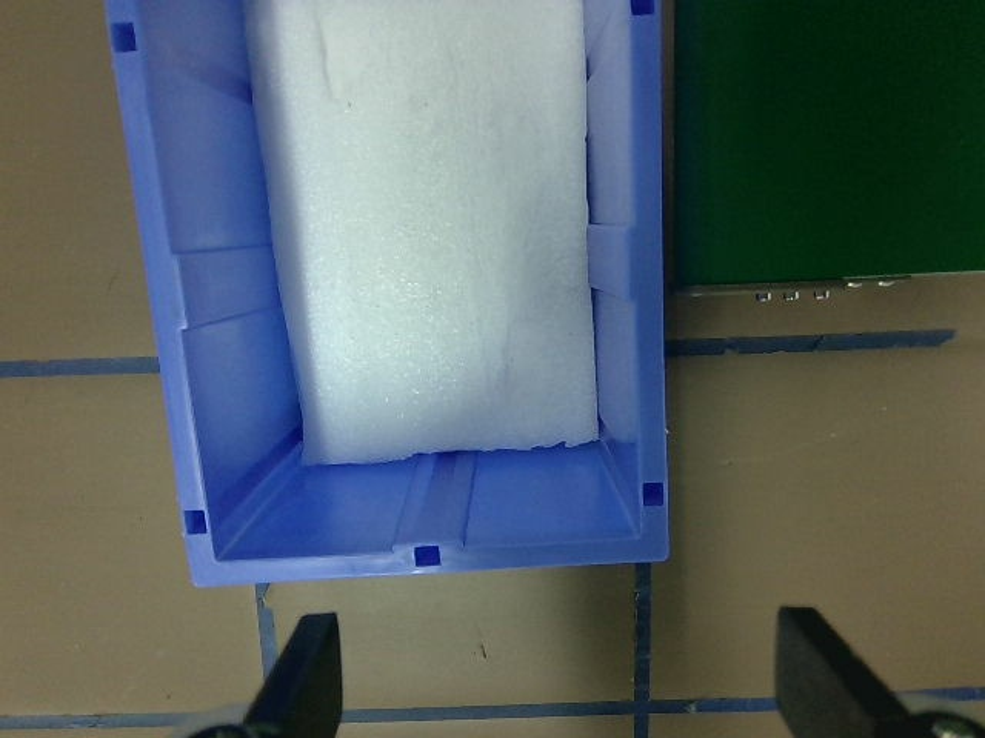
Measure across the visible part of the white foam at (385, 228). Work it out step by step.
Actual span ≈ 16.6 cm
Endpoints: (273, 232), (585, 221)
Span in the image = √((585 − 273)² + (232 − 221)²) = 312 px
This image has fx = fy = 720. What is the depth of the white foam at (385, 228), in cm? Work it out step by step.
Distance = focal length × actual span / span in the image = 720 × 16.6 / 312 = 38.3 cm
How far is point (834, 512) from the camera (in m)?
0.450
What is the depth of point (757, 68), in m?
0.331
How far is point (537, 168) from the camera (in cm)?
37.6
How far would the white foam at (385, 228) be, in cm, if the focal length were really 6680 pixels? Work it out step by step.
Distance = focal length × actual span / span in the image = 6680 × 16.6 / 312 = 355.4 cm
